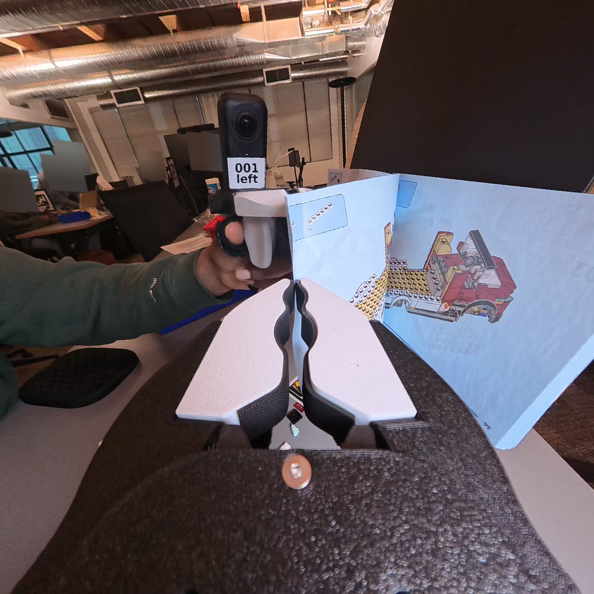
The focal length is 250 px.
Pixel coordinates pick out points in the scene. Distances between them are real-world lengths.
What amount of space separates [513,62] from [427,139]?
0.214 feet

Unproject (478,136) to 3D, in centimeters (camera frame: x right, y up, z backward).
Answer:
(11.6, 10.2, -15.9)

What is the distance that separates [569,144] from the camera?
0.115 metres

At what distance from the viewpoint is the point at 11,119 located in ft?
15.835

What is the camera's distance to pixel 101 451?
0.056 metres

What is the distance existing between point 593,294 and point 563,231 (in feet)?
0.100

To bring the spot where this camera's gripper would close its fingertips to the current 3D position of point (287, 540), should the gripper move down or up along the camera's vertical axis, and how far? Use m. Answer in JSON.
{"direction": "down", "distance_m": 0.048}

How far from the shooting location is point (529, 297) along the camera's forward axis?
0.124 metres

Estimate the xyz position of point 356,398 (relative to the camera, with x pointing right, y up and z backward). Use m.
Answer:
(0.016, -0.028, -0.068)

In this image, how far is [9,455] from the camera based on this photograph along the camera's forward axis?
1.148 feet

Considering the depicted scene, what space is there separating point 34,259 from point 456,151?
51.8cm

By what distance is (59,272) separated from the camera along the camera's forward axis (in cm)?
34.5

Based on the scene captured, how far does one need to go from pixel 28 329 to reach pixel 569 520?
2.096 feet

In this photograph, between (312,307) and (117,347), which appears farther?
(117,347)

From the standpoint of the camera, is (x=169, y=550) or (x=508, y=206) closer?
(x=169, y=550)

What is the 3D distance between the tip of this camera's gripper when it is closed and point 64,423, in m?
0.480

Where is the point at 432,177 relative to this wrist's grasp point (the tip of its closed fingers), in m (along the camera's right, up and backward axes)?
(0.098, 0.078, -0.035)

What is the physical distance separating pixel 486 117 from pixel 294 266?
15.4 cm

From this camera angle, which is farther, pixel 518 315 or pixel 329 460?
pixel 518 315

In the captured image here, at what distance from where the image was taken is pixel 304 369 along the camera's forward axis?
0.251 ft

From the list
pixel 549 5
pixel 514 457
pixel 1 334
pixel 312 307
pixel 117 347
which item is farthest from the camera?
pixel 117 347

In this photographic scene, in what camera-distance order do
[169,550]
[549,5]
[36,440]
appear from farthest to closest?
[36,440], [549,5], [169,550]

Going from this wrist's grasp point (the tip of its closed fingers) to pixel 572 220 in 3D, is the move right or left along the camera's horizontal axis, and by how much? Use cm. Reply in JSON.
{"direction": "right", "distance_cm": 12.2}

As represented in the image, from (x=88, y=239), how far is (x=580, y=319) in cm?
420.0

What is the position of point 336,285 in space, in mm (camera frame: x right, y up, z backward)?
(25, 7, -156)

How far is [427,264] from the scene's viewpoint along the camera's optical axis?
183 millimetres

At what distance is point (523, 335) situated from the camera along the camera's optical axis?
126mm
